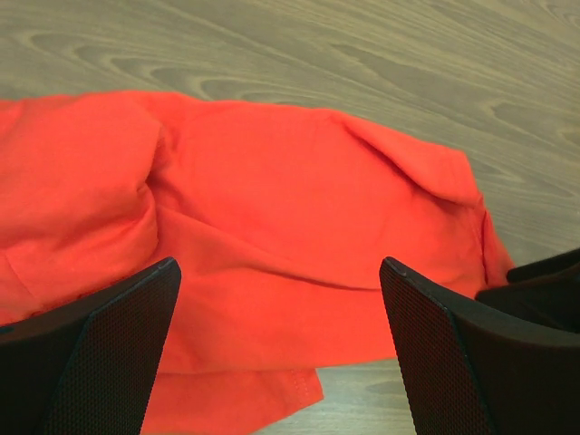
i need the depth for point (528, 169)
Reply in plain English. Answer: 14.8 inches.
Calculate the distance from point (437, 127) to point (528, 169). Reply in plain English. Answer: Just about 4.8 inches.
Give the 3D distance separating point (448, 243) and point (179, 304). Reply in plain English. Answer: My estimate is 9.1 inches.
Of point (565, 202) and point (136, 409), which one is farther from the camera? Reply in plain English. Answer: Point (565, 202) is further.
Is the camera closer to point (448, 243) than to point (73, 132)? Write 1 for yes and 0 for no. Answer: 0
